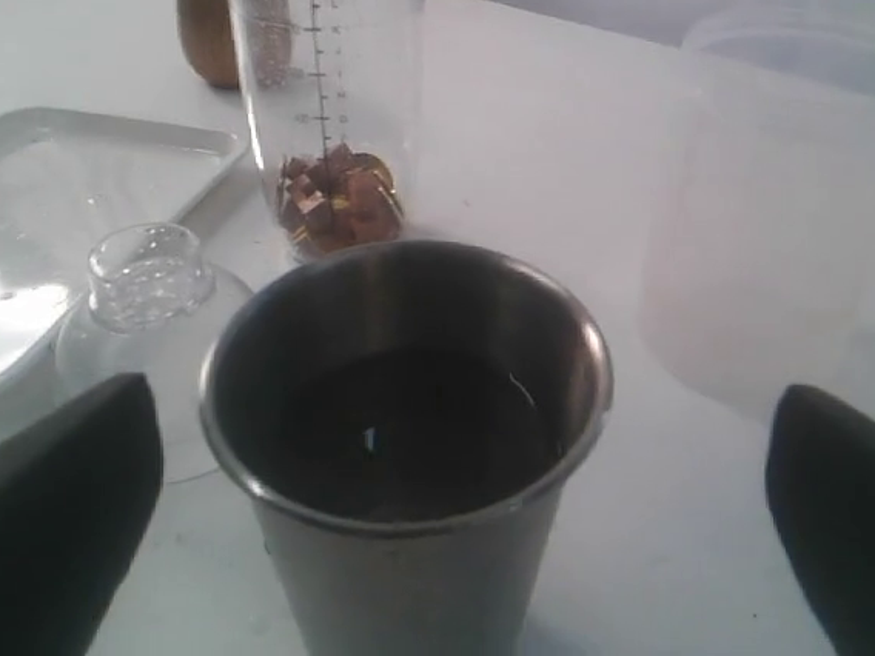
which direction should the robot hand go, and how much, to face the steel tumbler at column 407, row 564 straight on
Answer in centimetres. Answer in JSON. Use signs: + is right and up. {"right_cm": -1.1, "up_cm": -3.4}
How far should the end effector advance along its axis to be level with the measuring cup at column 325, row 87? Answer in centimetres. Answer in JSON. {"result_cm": 23.9}
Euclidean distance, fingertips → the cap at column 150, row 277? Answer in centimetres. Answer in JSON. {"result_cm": 21.6}
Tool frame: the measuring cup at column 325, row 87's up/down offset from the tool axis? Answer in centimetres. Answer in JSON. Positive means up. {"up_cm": 2.6}
